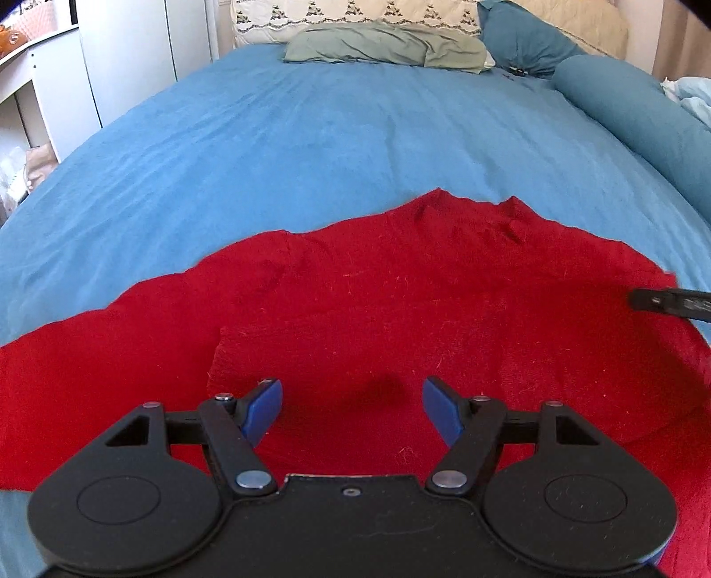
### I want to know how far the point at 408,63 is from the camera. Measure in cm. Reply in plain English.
In camera coordinates, the point at 408,63 has a depth of 76 cm.

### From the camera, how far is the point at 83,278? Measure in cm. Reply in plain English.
Relative to the camera, the point at 83,278 sits at a depth of 21 cm.

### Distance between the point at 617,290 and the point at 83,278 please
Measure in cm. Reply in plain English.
The point at 83,278 lies at a distance from the point at 617,290 of about 45 cm.

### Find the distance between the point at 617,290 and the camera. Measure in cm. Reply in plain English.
From the look of it, the point at 617,290 is 21 cm from the camera.

